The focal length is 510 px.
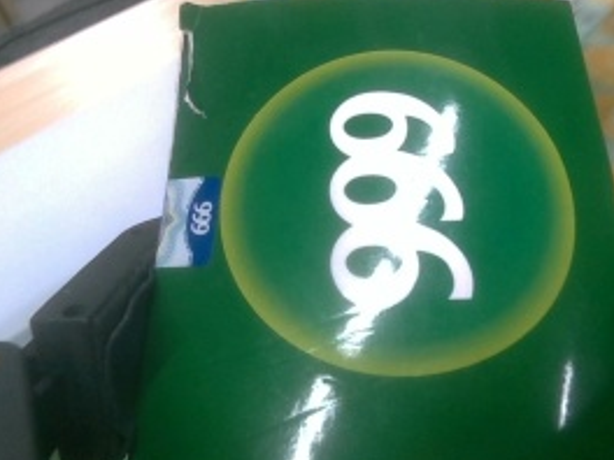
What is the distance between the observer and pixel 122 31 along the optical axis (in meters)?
0.43

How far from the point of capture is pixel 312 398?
62 mm

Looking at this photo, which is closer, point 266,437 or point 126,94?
point 266,437

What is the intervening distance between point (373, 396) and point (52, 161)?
330mm

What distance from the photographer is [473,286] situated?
6.4 centimetres

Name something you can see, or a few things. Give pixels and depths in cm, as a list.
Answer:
- green box (384, 268): 6.6 cm

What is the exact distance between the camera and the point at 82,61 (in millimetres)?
408

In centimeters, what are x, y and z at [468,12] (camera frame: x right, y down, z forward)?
(2.7, -3.6, 8.0)

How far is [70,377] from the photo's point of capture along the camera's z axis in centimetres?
6.4

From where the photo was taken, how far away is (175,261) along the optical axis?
0.07m

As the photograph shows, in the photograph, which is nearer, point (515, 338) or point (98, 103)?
point (515, 338)

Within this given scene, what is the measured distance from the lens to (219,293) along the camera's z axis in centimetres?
6.8

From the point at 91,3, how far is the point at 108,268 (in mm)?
1612

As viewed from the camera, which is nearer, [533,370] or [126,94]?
[533,370]

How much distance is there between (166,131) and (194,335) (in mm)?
305

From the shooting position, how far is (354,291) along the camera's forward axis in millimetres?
65

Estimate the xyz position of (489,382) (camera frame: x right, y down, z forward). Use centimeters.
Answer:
(2.2, 1.8, 6.1)
